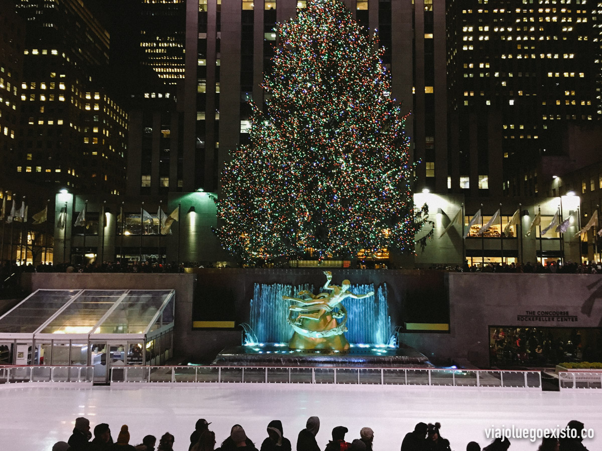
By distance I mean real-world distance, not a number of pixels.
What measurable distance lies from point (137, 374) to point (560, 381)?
1364 centimetres

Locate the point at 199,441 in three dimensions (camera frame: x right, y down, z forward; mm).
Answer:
(-1318, 2817, 6227)

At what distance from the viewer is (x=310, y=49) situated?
28.8m

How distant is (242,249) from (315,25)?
14903 millimetres

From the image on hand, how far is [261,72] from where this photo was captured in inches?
1656

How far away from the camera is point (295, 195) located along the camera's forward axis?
90.1ft

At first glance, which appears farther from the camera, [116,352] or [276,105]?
[276,105]

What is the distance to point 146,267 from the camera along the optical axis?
83.5ft

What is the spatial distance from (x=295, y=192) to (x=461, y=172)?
75.3ft

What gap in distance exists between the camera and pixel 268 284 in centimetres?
2497

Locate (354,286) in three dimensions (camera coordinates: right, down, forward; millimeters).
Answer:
(2792, 3182, 24719)

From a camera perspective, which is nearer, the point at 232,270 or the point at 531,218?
the point at 232,270

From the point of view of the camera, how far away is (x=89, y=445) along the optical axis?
20.6ft

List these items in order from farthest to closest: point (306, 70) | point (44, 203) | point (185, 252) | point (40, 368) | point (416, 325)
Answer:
point (44, 203), point (185, 252), point (306, 70), point (416, 325), point (40, 368)

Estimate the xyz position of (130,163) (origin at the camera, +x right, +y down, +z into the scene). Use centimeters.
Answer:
(-1632, -594, 4575)

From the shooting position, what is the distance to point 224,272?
82.4ft

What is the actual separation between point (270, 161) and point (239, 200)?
454 centimetres

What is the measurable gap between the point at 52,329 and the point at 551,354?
74.9 feet

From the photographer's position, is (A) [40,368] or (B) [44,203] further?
(B) [44,203]

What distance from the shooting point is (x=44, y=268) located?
25.8 m

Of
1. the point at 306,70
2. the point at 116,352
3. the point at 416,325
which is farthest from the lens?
the point at 306,70

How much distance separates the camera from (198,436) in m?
6.58

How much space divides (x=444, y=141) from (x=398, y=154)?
15293 mm
